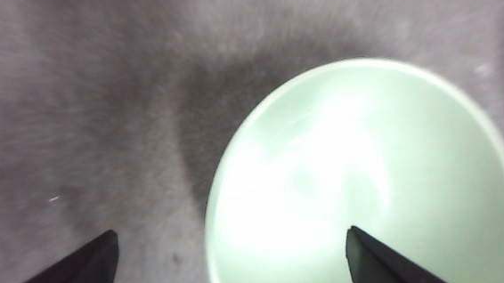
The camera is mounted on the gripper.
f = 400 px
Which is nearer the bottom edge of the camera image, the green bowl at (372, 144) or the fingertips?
the fingertips
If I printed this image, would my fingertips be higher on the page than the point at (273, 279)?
yes
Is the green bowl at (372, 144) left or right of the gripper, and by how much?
right by 0.068 m
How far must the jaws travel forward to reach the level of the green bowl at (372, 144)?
about 0.083 m
